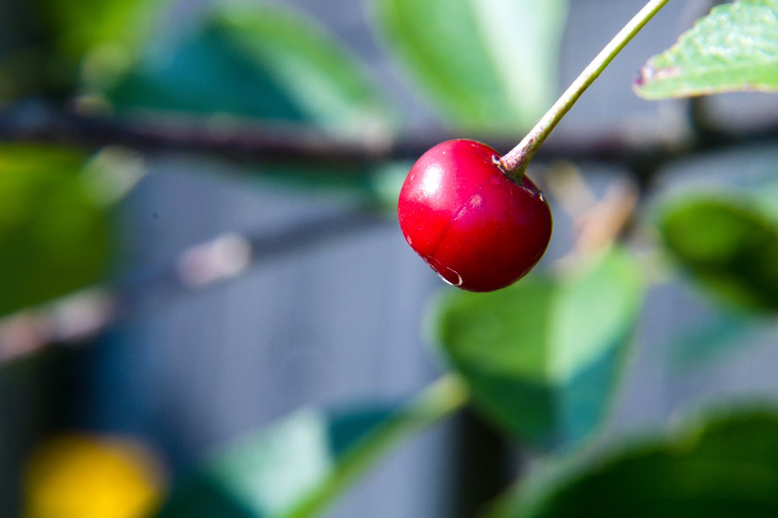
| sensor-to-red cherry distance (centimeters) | 13.8 |
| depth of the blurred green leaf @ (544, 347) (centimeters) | 22.2 |
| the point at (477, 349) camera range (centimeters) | 21.3 |
